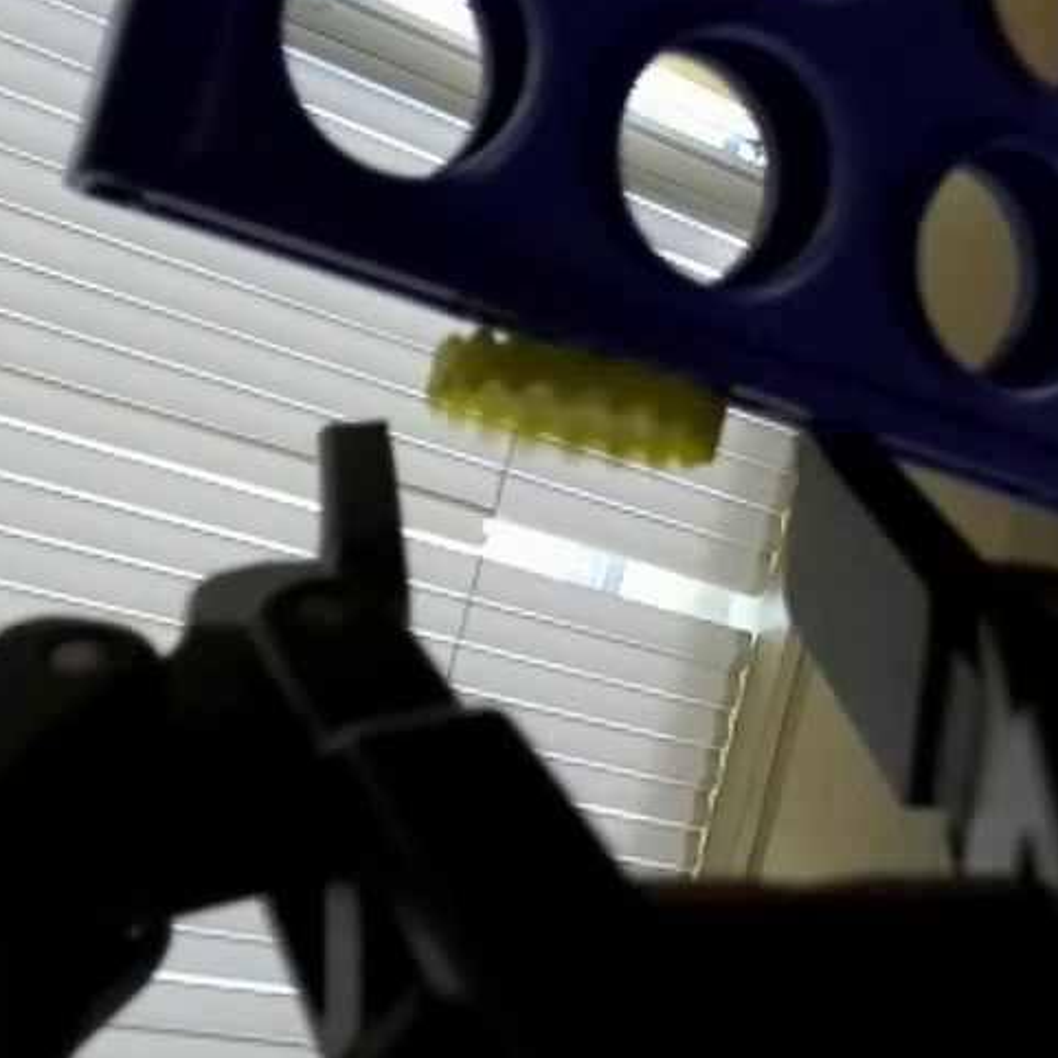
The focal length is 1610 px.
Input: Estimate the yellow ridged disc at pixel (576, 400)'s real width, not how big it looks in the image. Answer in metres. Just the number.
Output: 0.011
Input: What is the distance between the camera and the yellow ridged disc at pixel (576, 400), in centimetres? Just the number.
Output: 15.8
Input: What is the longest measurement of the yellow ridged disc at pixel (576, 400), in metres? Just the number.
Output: 0.029
